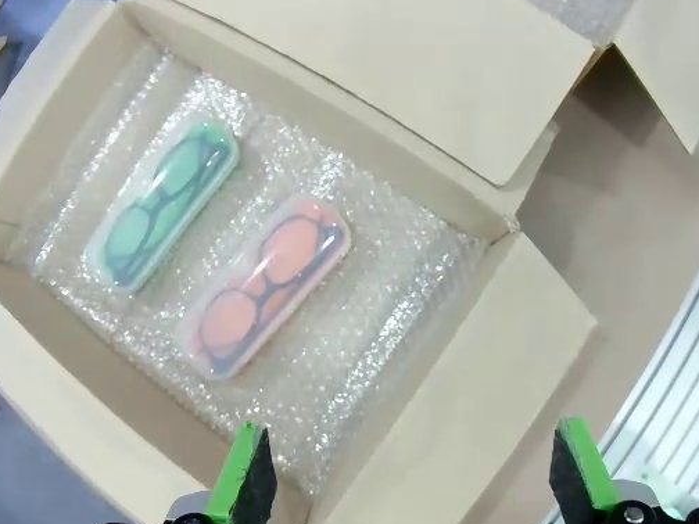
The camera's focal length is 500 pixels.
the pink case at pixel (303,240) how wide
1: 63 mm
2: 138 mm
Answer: 1
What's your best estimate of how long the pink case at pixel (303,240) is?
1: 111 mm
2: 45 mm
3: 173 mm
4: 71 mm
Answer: 3
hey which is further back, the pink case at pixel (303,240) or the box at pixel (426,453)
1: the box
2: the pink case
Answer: 2
